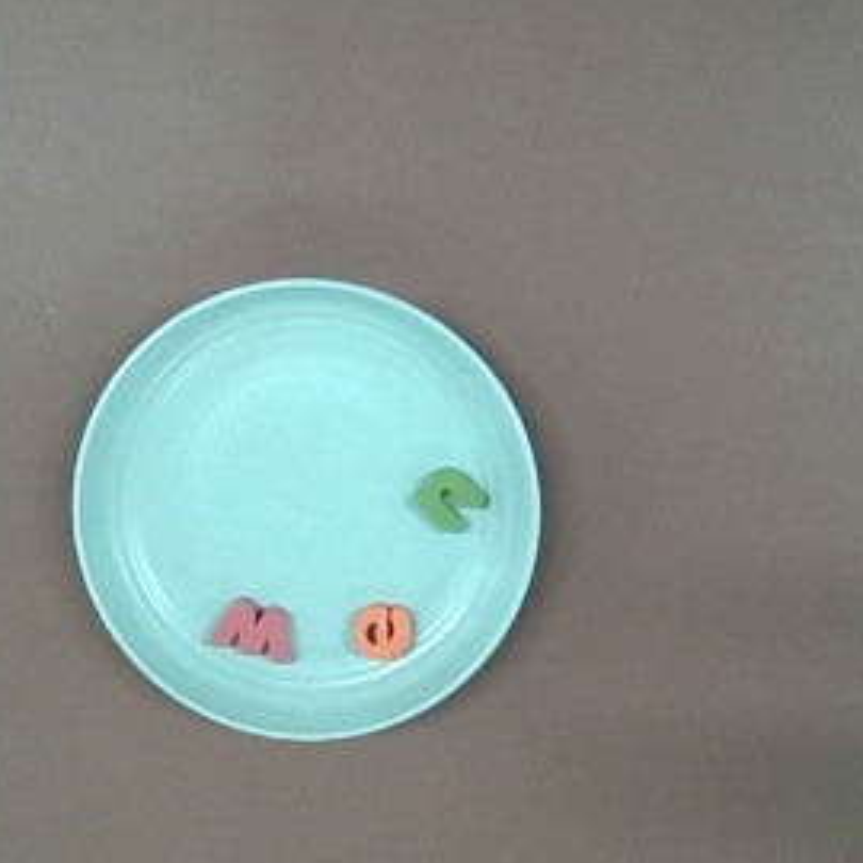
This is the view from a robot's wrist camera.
Q1. Find the true width of the green plate at (257, 461). Report lengths in centimetres. Just the number.
A1. 19.9

